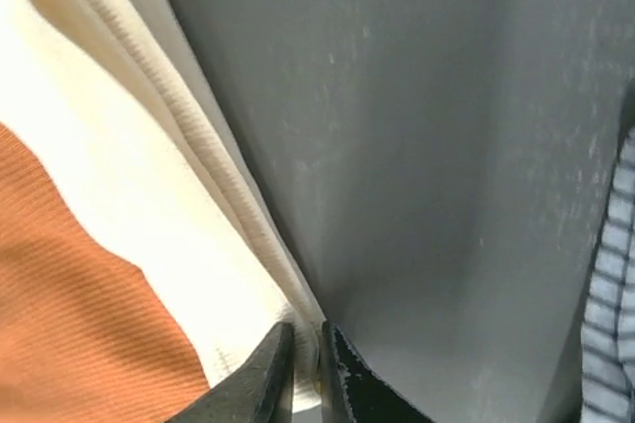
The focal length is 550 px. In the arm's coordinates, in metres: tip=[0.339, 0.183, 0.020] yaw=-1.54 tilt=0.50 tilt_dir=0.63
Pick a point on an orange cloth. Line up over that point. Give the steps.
Orange cloth: at (17, 327)
Spot straight below the gripper: (306, 333)
Gap right in the image ~ -0.093 m
Gap up in the image ~ -0.012 m
Image right, in the arm's axes = (cos(yaw), sin(yaw)) = (cos(-1.54), sin(-1.54)) = (0.031, -1.000)
Image up, in the arm's axes = (-sin(yaw), cos(yaw)) = (1.000, 0.031)
Move = gap right * image right + gap up * image up = -0.093 * (0.031, -1.000) + (-0.012) * (1.000, 0.031) = (-0.015, 0.093) m
Goal = tip + move = (0.339, 0.183) + (-0.015, 0.093) = (0.324, 0.276) m
Length of the move = sqrt((-0.015)**2 + 0.093**2) = 0.094 m
Already lined up (within 0.02 m)? 0.094 >= 0.02, so no
